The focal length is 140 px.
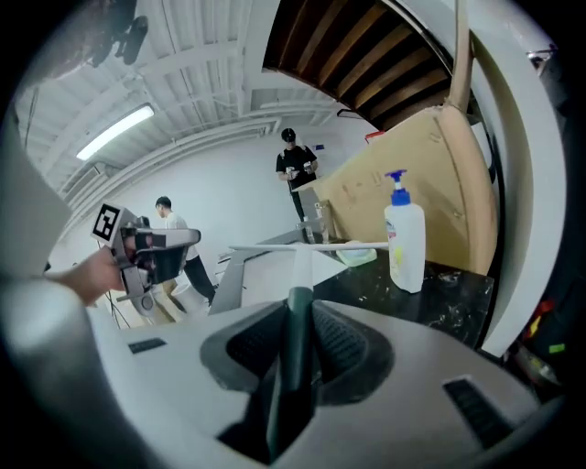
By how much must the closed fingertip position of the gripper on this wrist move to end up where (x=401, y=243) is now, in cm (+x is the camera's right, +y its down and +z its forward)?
(17.1, -3.7, 7.9)

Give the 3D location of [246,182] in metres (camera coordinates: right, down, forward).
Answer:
(-0.923, -0.926, 2.390)

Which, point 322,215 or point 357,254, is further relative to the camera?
point 322,215

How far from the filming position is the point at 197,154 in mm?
2024

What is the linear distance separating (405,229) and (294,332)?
0.201 metres

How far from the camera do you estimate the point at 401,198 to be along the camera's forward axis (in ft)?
0.595

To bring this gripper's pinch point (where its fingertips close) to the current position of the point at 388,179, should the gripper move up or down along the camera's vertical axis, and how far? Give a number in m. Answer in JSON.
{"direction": "up", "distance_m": 0.161}

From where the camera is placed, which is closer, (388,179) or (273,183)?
(388,179)

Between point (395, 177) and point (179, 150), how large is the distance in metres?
2.830

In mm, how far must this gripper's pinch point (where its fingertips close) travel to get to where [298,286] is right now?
13

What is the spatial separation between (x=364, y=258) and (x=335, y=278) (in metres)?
0.097

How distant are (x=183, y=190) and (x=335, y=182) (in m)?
2.777

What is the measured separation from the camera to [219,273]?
1.741 meters

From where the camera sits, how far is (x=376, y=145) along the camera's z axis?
0.720ft

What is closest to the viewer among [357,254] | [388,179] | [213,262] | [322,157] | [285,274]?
[388,179]

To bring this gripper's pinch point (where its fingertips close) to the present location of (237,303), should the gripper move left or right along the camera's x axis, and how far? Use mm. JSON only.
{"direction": "left", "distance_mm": 143}

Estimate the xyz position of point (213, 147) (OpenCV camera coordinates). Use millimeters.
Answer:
(-1546, -1585, 2111)

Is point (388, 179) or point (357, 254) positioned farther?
point (357, 254)

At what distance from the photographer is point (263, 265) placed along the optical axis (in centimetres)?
54.9

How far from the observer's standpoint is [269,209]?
2572mm

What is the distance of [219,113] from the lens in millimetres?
1678

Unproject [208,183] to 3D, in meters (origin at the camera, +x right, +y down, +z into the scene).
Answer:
(-1.598, -0.888, 2.172)

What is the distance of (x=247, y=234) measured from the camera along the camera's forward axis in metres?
2.476

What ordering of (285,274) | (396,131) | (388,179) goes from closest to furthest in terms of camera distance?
(396,131) → (388,179) → (285,274)

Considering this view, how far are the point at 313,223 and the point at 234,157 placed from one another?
100.18 inches

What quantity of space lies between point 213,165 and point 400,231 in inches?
113.18

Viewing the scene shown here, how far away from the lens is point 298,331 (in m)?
0.088
